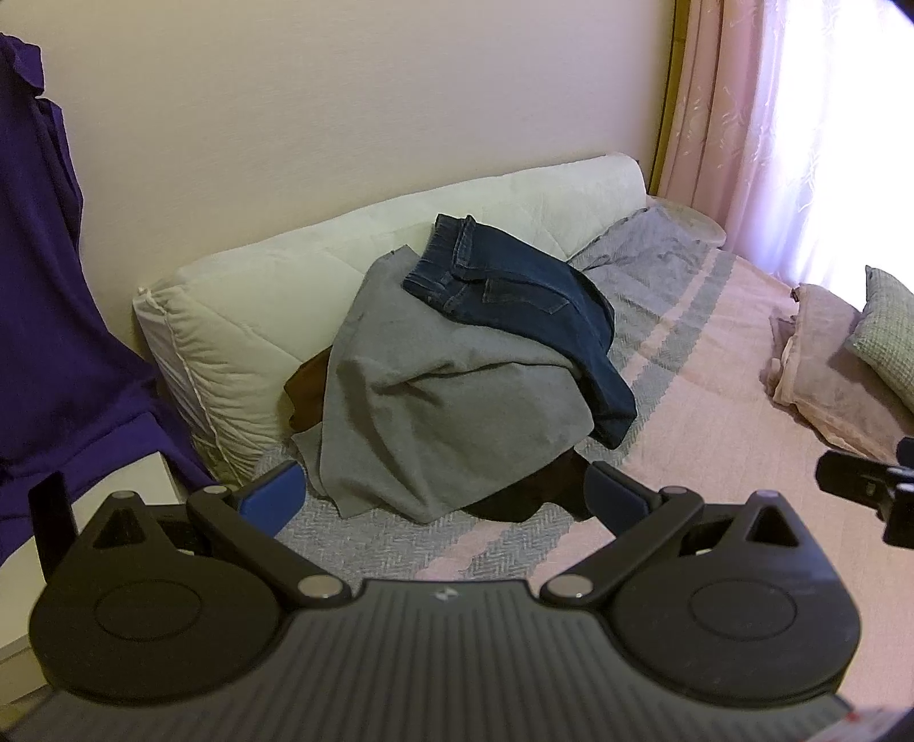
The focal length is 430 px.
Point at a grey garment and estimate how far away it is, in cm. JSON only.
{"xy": [439, 413], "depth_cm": 55.3}
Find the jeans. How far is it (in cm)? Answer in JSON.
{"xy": [477, 274], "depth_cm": 64.5}
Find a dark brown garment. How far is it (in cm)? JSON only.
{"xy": [306, 387], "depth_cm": 57.8}
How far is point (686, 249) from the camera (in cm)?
118.7
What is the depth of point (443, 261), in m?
0.65
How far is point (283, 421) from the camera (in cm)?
61.3
